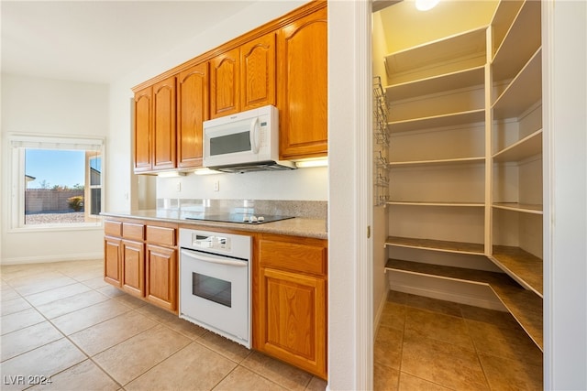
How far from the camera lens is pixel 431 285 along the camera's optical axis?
2.31 m

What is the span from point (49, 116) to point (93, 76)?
0.93m

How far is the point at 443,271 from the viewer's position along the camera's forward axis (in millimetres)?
2121

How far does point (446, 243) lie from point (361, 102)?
72.3 inches

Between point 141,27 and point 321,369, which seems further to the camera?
point 141,27

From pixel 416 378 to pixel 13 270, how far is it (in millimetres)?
4929

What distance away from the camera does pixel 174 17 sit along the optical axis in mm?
2381

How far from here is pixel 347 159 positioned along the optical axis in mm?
1106

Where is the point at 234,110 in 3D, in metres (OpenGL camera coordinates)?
(-0.50, 0.73, -1.95)

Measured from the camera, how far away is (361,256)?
3.52 ft

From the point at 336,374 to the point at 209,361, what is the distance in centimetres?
83

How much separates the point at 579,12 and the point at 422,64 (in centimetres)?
172

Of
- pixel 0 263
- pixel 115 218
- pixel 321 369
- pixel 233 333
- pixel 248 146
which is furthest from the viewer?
pixel 0 263

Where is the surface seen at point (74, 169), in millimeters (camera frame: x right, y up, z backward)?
(-3607, 423, -3781)

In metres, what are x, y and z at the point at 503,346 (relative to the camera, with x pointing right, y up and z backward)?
(1.45, -1.04, -1.58)

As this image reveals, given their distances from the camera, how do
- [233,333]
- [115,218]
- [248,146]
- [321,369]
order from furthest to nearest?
[115,218] > [248,146] > [233,333] > [321,369]

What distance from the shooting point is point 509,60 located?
5.68ft

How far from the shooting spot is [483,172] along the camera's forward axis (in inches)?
83.8

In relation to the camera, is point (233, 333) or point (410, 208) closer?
point (233, 333)

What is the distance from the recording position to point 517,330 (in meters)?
1.76

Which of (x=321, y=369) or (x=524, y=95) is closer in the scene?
(x=321, y=369)

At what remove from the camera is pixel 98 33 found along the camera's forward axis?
8.49 ft

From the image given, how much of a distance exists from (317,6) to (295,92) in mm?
565
